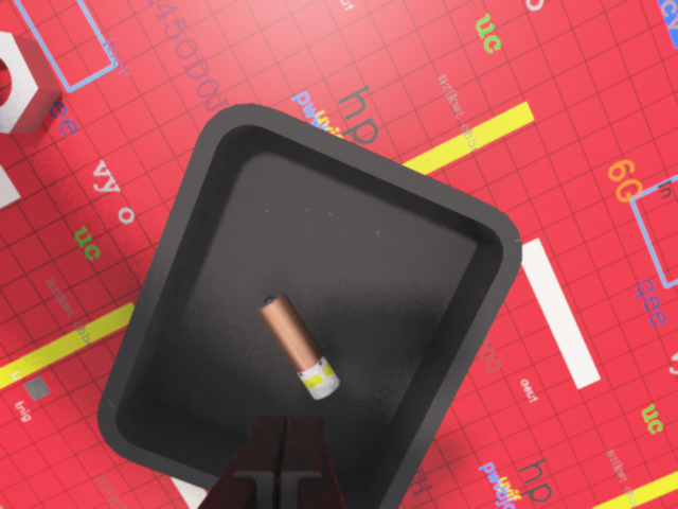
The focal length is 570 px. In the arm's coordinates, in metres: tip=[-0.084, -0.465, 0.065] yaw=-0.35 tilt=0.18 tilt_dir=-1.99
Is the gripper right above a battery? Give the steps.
Battery: pixel (298, 346)
Going straight down, the gripper lands at: (309, 316)
Offset right in the image ≈ -0.005 m
Offset up in the image ≈ -0.009 m
Image right, in the arm's axes = (cos(yaw), sin(yaw)) = (cos(-0.35), sin(-0.35)) = (0.939, -0.343)
Image up, in the arm's axes = (-sin(yaw), cos(yaw)) = (0.343, 0.939)
Move = offset right × image right + offset up × image up = -0.005 × (0.939, -0.343) + (-0.009) × (0.343, 0.939) = (-0.008, -0.007) m
Goal = tip + move = (-0.084, -0.465) + (-0.008, -0.007) = (-0.092, -0.472) m
Length of the move = √((-0.008)² + (-0.007)²) = 0.011 m
Lined up (within 0.02 m)? 0.011 < 0.02, so yes
